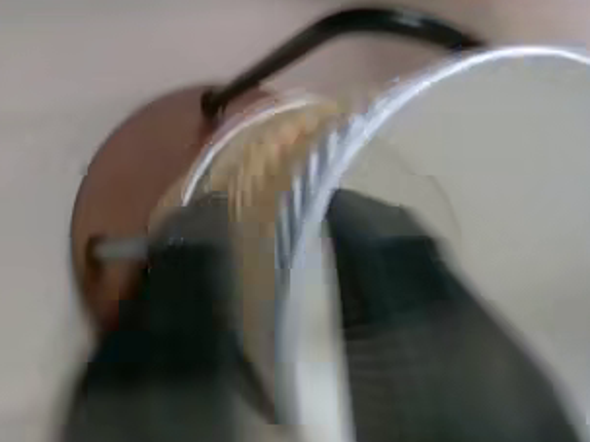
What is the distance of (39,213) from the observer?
246mm

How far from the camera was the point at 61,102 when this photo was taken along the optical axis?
0.250 meters

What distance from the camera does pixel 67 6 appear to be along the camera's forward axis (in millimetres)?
252

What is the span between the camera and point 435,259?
0.079 meters

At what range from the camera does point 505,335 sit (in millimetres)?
73

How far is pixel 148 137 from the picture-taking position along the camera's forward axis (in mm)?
254

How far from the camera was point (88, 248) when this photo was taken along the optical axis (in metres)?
0.245

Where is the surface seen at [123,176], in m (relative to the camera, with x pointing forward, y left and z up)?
(0.250, 0.056, 0.015)

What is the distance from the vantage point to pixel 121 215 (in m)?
0.250

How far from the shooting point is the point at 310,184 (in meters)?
0.090
